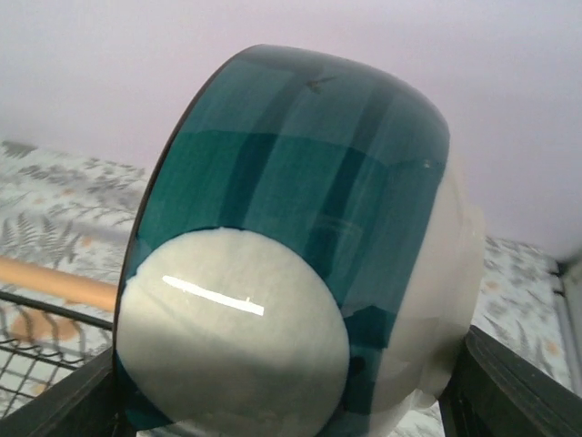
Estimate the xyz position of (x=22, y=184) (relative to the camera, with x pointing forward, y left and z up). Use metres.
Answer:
(0.558, 0.398, 0.051)

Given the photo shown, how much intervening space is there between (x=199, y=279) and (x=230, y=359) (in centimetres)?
1.5

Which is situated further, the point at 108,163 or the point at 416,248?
the point at 108,163

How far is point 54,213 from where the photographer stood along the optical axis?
0.534 metres

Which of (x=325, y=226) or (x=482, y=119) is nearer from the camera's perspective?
(x=325, y=226)

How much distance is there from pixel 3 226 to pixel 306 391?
599 mm

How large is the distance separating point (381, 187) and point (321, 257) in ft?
0.057

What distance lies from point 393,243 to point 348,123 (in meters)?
0.025

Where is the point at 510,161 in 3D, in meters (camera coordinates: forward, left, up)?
(0.453, -0.250, 0.065)

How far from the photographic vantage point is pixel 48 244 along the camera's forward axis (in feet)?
1.660

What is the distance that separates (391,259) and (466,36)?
351 millimetres

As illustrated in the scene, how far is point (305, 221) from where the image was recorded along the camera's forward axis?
0.070m

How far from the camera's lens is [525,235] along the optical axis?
0.555 meters

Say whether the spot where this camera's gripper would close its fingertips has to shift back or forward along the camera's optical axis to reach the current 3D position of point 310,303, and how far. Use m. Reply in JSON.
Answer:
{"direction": "back", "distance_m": 0.026}

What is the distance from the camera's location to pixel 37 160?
1.920 ft

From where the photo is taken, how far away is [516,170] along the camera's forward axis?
0.462 m

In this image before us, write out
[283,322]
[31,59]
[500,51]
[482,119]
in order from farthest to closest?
[31,59] → [482,119] → [500,51] → [283,322]

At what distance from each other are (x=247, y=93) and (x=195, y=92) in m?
0.409

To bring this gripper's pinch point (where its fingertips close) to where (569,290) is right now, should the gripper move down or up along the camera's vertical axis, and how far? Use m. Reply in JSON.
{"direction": "down", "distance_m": 0.066}

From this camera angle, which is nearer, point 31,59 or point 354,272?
point 354,272

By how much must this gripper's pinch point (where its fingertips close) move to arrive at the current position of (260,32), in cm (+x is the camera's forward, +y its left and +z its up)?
(28.5, 2.8, 21.6)

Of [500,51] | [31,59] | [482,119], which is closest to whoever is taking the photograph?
[500,51]

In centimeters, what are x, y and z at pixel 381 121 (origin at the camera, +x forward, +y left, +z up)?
(7.9, -1.8, 1.9)

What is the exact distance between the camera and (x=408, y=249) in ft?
0.243

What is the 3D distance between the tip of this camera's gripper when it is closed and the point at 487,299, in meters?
0.496

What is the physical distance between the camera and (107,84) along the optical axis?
18.47 inches

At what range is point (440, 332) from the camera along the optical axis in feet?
0.280
